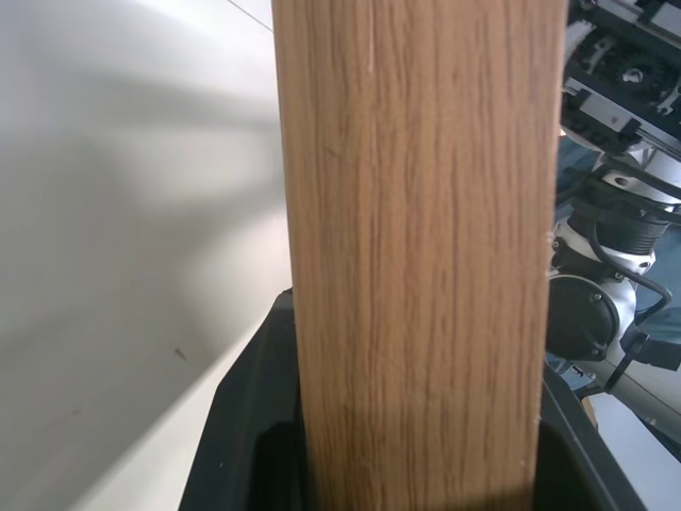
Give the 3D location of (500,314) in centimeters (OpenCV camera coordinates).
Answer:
(2.0, 0.7, 5.3)

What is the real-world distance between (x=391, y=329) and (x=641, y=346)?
0.319 m

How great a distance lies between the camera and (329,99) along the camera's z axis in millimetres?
50

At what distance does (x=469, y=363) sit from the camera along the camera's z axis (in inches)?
2.09

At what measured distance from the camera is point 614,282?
0.937ft

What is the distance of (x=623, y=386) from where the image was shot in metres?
0.298

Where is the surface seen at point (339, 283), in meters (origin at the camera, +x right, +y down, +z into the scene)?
(0.000, 0.003, 0.052)

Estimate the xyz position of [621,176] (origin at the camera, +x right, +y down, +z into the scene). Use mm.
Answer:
(176, -51, 260)

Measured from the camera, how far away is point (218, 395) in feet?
0.210

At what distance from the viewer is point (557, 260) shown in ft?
0.972

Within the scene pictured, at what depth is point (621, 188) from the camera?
10.34 inches

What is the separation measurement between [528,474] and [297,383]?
35mm

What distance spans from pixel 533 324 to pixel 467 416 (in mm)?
15

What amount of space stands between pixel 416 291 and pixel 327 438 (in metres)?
0.024

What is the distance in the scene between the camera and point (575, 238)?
287mm

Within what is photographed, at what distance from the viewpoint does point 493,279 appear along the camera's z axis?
52 mm

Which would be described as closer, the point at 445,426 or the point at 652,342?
the point at 445,426

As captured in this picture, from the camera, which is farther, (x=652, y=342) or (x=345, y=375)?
(x=652, y=342)

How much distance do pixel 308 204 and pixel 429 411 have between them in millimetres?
31

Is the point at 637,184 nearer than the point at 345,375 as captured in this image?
No
